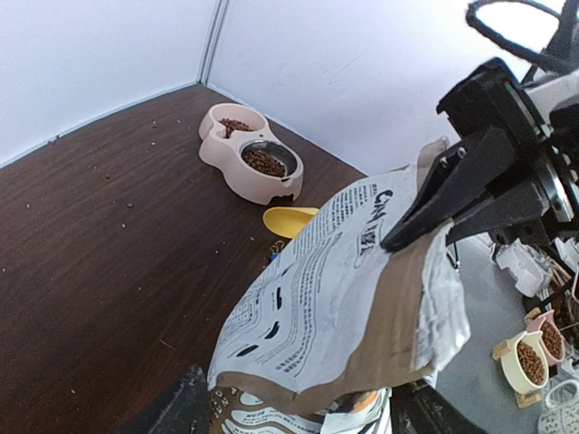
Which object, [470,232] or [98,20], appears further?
[98,20]

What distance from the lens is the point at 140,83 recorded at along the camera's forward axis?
64.0 cm

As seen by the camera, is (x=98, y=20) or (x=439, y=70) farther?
(x=439, y=70)

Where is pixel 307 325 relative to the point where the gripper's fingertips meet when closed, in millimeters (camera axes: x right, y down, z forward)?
(4, 2, 71)

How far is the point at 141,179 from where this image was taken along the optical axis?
19.20 inches

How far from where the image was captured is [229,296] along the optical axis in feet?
1.323

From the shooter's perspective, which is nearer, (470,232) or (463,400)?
(470,232)

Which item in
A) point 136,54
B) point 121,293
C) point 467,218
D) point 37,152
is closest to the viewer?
point 467,218

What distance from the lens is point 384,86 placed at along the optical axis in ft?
2.240

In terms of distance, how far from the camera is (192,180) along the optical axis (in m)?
0.531

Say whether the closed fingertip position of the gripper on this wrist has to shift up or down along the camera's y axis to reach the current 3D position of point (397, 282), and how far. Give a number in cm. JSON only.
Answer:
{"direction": "up", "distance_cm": 3.0}

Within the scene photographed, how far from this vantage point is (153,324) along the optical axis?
335 mm

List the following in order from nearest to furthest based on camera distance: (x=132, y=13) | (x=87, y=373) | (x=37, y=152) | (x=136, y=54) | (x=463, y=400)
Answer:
1. (x=87, y=373)
2. (x=463, y=400)
3. (x=37, y=152)
4. (x=132, y=13)
5. (x=136, y=54)

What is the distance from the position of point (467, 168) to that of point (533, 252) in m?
0.940

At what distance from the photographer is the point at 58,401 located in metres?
0.223

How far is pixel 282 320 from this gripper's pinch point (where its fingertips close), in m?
0.101

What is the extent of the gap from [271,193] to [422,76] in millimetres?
468

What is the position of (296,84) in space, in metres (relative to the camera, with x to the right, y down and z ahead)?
(-0.002, -0.387, 0.771)

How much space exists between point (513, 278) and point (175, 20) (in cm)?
110.9

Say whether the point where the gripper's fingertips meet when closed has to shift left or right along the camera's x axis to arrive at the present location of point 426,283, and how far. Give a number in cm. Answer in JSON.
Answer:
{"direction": "right", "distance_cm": 4.5}

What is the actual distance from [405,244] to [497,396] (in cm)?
53.0

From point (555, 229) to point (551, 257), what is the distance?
125.1 cm

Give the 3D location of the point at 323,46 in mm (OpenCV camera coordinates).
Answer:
(67, -459, 685)

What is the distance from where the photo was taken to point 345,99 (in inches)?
29.19

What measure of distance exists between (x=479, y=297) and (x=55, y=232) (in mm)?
819

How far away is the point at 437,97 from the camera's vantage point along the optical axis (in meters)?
0.643

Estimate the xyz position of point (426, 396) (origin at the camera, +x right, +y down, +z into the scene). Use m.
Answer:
(0.035, 0.046, 0.069)
